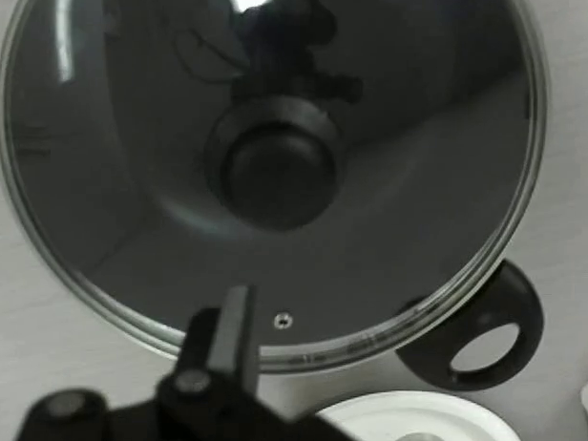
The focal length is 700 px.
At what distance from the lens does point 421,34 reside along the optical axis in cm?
30.7

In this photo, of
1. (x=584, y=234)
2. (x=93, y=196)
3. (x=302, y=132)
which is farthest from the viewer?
(x=584, y=234)

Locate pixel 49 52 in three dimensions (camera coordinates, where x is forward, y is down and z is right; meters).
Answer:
(0.306, -0.072, -0.105)

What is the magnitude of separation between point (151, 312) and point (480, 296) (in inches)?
6.58

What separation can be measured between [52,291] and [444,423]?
305mm

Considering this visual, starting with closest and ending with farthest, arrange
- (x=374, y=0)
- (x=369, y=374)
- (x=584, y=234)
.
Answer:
(x=374, y=0), (x=584, y=234), (x=369, y=374)

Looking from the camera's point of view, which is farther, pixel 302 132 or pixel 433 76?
pixel 433 76

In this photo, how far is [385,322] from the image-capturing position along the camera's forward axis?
344 mm

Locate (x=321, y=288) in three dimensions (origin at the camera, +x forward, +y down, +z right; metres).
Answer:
(0.342, 0.034, 0.014)

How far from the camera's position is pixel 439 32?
30.6cm

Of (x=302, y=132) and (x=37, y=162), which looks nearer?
(x=302, y=132)

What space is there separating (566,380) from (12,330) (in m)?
0.41

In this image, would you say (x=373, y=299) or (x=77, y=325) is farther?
(x=77, y=325)

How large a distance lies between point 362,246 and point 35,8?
17.7 cm

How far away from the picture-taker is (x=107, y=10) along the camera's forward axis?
0.30 meters

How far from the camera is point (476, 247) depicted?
332 mm

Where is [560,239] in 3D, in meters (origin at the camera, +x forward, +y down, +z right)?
(0.476, 0.013, 0.184)

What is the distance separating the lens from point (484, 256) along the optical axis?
0.33 meters

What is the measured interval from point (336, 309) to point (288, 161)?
105mm

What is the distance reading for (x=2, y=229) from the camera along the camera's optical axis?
458mm

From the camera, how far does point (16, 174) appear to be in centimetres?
31.6

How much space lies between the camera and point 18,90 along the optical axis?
309 millimetres

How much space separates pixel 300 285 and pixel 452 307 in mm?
75
